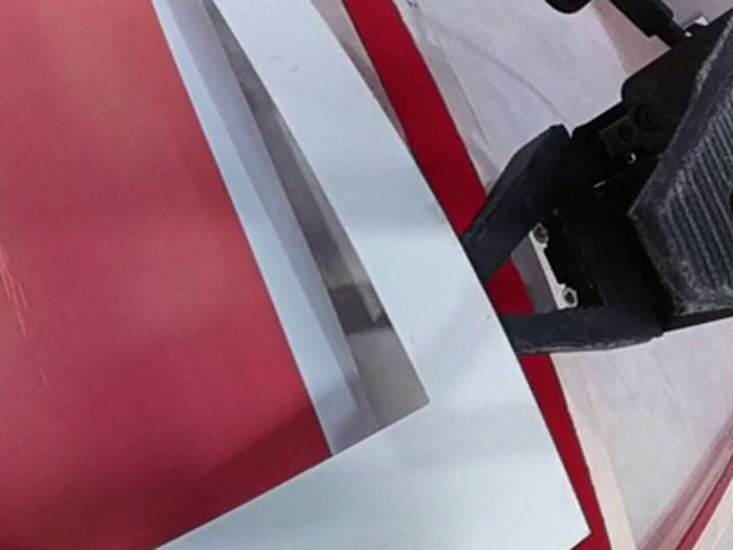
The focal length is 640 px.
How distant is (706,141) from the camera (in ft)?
0.269

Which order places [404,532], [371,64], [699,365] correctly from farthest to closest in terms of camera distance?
1. [699,365]
2. [371,64]
3. [404,532]

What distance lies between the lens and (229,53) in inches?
6.66

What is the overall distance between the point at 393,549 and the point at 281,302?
63 millimetres

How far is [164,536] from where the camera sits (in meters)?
0.112

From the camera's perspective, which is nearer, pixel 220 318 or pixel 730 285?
pixel 730 285

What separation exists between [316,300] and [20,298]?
2.83 inches

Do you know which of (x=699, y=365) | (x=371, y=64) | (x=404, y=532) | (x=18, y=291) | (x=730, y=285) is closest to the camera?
(x=730, y=285)

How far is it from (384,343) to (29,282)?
0.272 ft

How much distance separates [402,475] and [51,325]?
0.271ft

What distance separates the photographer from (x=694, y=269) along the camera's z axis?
81 millimetres

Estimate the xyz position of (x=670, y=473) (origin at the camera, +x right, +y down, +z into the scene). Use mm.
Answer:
(145, 90, 267)

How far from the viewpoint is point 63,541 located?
99mm

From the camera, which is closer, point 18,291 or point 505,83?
point 18,291

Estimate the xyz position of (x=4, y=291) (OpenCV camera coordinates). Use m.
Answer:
(-0.069, 0.003, 0.108)

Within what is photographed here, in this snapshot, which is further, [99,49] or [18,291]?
[99,49]

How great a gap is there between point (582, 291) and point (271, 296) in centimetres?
8.3

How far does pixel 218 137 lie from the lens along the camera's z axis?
156 mm

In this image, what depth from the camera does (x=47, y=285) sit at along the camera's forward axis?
0.114 meters

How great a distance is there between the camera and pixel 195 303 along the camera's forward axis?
0.135 m

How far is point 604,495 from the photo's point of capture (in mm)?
193

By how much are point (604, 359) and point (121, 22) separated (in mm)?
219

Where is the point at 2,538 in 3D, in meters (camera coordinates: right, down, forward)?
(-0.063, 0.046, 0.092)
